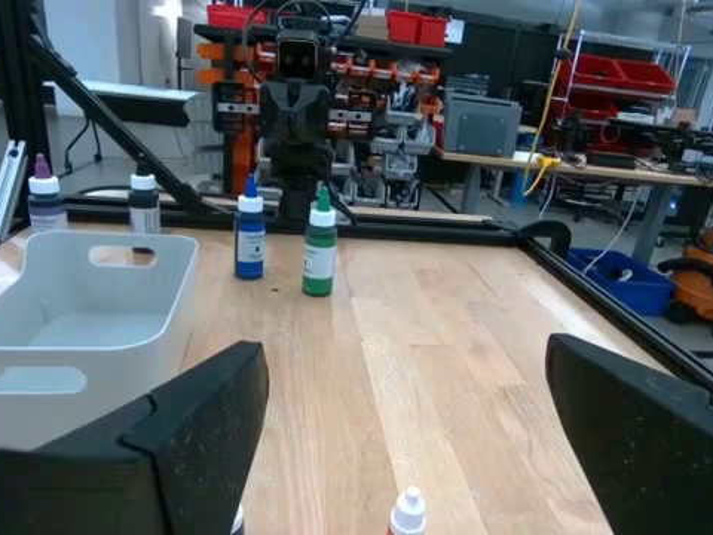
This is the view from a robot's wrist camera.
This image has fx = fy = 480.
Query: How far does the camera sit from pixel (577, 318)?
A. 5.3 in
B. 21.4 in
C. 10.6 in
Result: B
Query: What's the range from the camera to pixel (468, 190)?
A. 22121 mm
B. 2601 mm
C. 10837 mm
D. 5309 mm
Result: B
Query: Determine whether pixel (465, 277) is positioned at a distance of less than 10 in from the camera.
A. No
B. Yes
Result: A
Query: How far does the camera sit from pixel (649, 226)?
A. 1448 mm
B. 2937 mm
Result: B
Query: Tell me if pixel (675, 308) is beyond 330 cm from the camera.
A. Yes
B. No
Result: B
